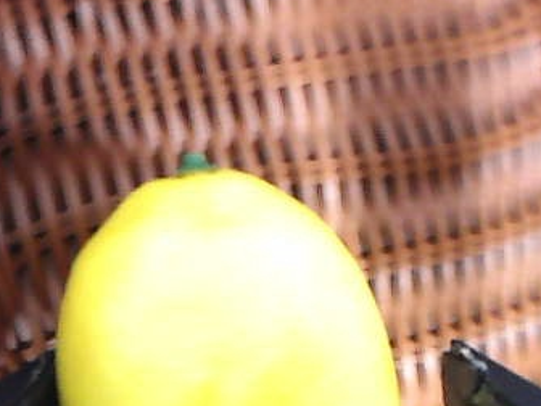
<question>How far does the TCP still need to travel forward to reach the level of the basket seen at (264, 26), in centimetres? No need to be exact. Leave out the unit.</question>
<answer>5</answer>
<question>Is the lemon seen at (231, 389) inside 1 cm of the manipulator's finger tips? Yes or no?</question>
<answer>no</answer>
